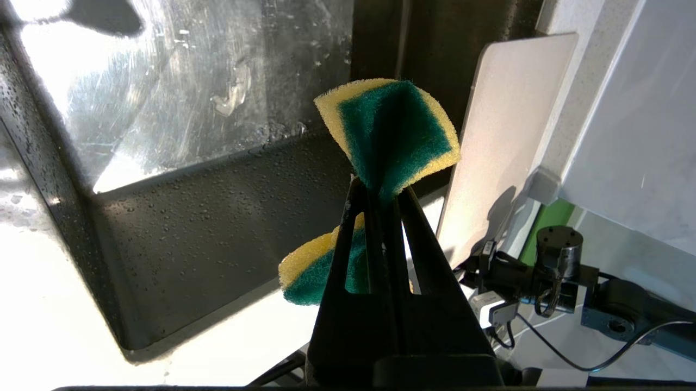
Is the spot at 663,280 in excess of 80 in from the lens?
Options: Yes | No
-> No
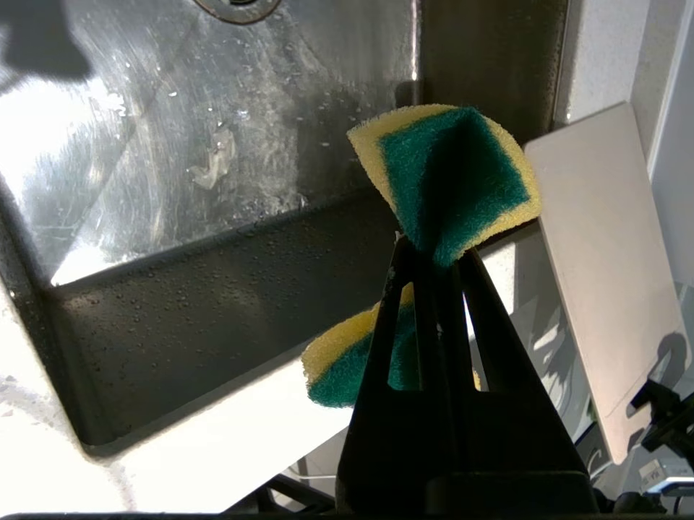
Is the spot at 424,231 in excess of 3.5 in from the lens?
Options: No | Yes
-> Yes
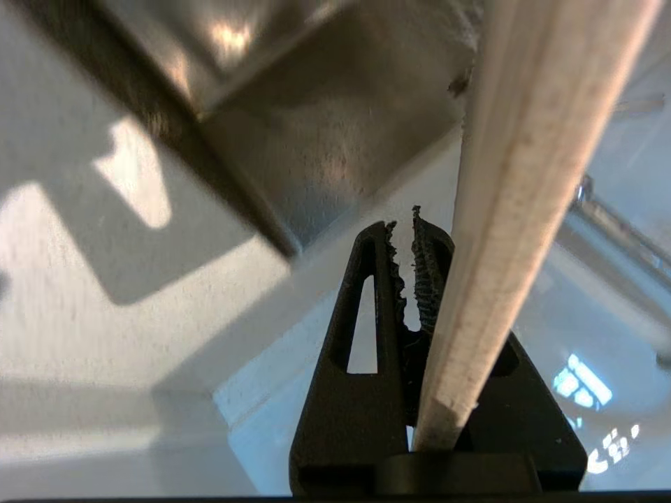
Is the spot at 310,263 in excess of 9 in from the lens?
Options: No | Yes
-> Yes
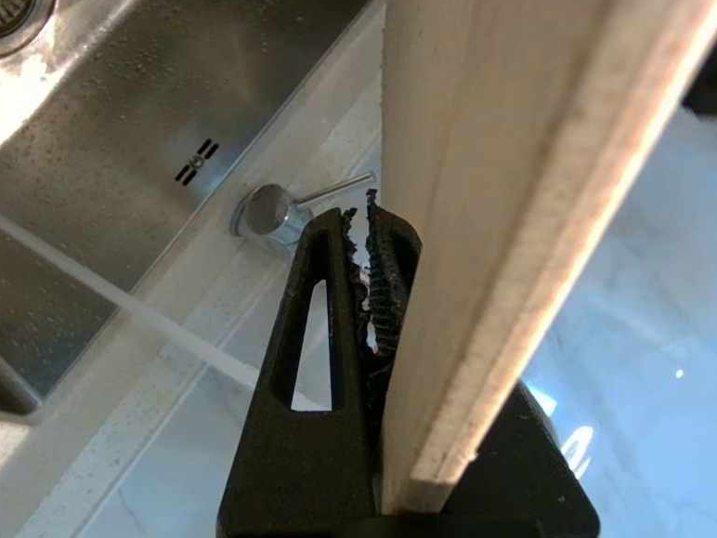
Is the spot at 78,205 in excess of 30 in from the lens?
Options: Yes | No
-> No
